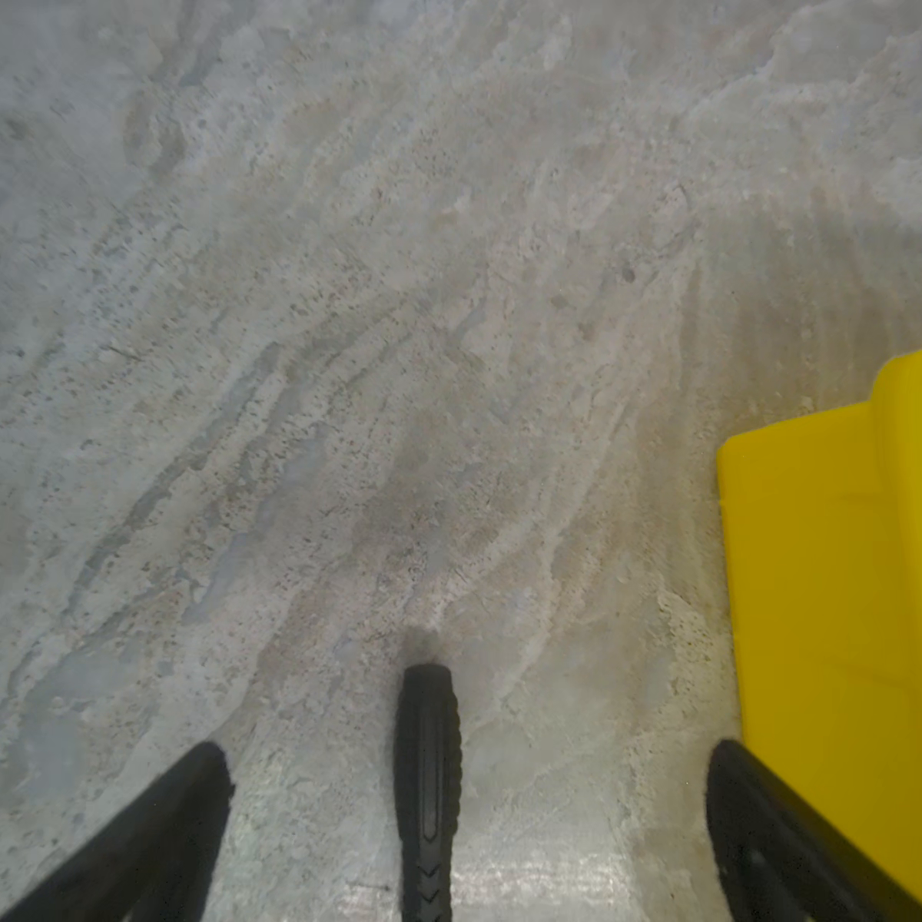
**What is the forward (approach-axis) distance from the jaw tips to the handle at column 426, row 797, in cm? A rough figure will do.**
3

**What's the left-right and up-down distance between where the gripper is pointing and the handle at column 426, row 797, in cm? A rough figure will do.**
1 to the left / 5 down

